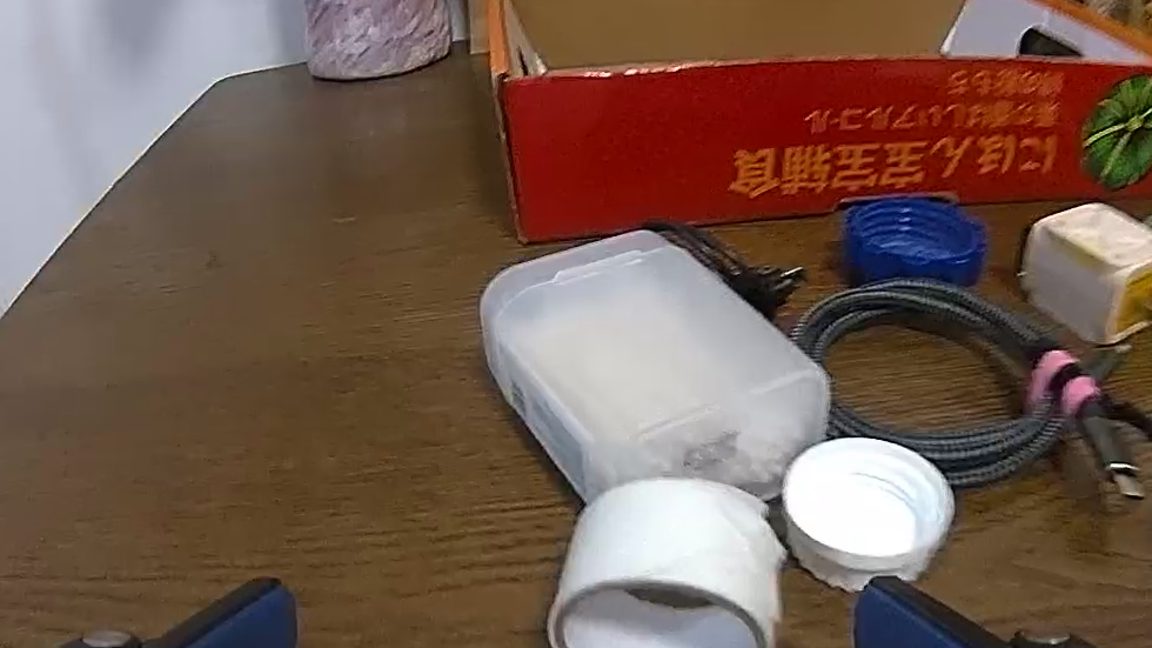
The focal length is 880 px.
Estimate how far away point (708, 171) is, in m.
0.34
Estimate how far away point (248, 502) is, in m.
0.24
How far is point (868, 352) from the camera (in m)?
0.28
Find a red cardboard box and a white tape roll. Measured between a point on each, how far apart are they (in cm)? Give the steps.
Red cardboard box: at (742, 91), depth ≈ 32.0 cm
White tape roll: at (663, 615), depth ≈ 18.0 cm
Gap across the image ≈ 16.4 cm
Depth gap = 32.0 - 18.0 = 14.0 cm
Distance = √(gap across the image² + depth gap²) = √(16.4² + 14.0²) = 21.6 cm
